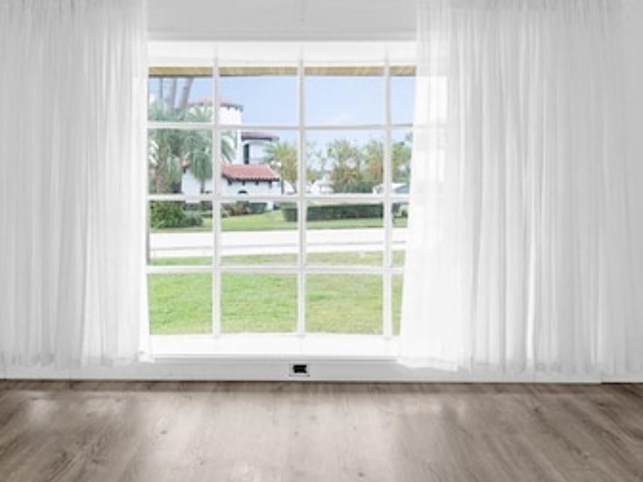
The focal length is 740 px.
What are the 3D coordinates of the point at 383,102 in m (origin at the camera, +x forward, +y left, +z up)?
(4.85, -0.41, 0.92)

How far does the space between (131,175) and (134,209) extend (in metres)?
0.21

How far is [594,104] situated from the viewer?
4.41 metres

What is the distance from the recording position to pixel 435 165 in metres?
4.41

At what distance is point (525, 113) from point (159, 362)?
266cm

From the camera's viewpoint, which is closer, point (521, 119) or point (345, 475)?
point (345, 475)

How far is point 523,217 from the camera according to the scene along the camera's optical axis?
174 inches

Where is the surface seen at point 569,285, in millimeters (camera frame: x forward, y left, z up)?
(4460, -1456, -256)

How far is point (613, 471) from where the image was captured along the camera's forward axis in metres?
3.30

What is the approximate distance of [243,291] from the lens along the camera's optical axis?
25.3 feet

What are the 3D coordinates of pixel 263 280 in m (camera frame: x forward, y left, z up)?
(7.83, 0.62, -0.40)

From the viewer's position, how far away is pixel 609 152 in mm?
4430

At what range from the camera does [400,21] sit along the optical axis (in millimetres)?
4497

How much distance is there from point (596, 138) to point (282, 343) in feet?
7.71

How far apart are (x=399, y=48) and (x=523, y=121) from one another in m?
0.95

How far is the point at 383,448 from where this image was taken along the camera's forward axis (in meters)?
3.54

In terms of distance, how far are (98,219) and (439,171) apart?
204 cm

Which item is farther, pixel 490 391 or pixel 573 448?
pixel 490 391

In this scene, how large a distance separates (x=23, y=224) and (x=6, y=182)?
0.27 meters

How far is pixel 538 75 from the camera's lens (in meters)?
4.39

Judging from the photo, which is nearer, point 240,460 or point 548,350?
point 240,460
